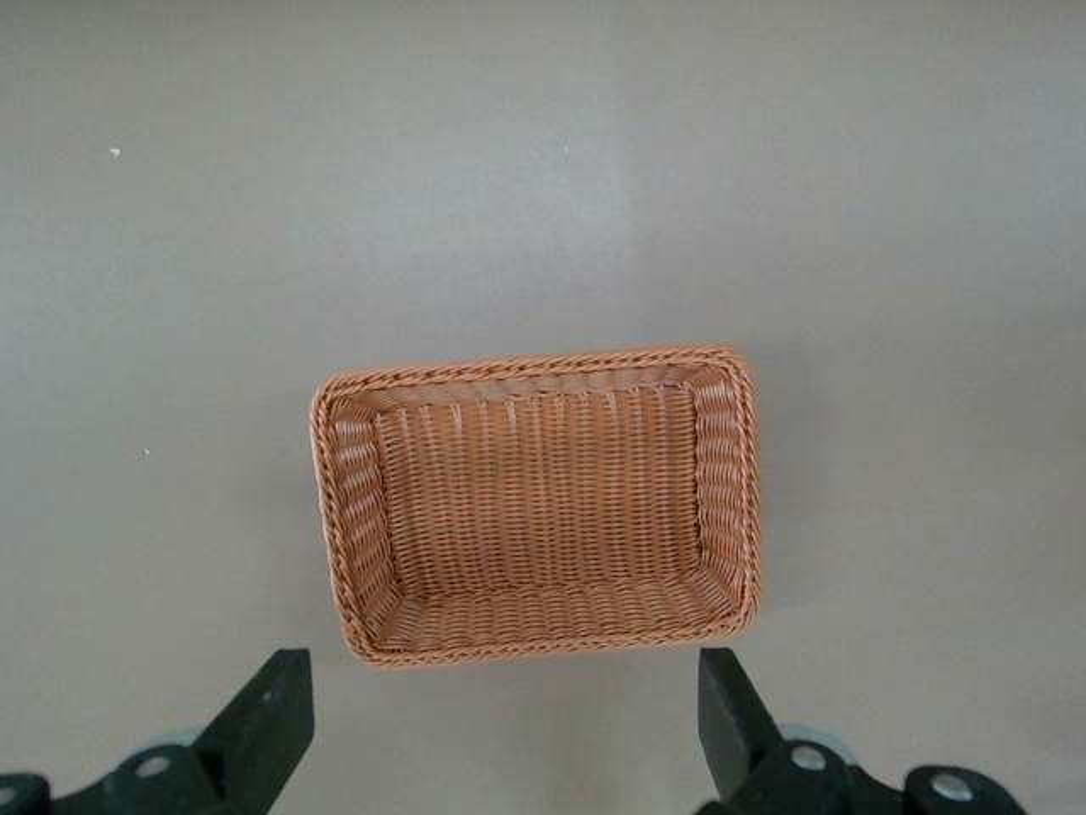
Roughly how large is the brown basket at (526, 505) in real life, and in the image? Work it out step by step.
Actual size ≈ 34.2 cm
Edges: (324, 523), (757, 486)
Size in the image = √((757 − 324)² + (523 − 486)²) = 435 px
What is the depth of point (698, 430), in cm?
57.0
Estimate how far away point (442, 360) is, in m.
0.557
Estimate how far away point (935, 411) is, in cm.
57.9
